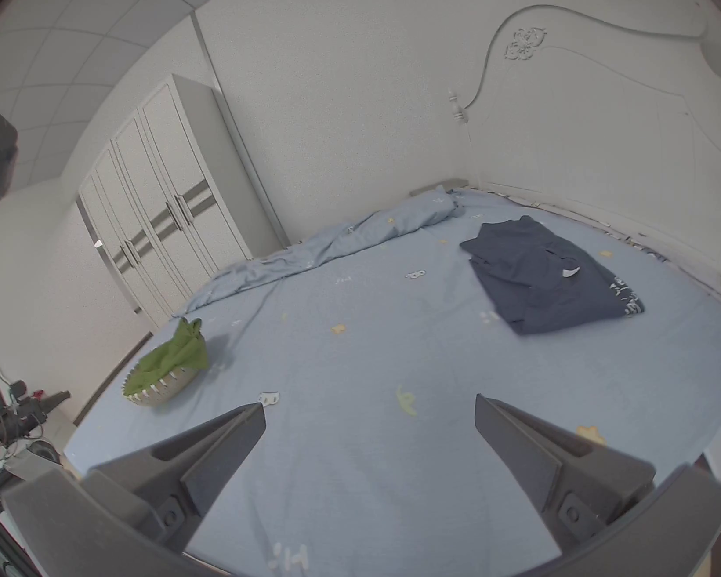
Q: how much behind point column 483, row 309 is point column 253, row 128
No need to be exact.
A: Point column 253, row 128 is farther by 46 in.
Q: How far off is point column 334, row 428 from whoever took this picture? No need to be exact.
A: 11 in.
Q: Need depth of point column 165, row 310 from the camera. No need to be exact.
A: Depth: 71 in.
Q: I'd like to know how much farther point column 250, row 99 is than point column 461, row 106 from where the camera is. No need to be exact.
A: It's 19 in deeper.
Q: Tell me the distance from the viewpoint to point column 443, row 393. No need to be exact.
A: I'd estimate 11 in.
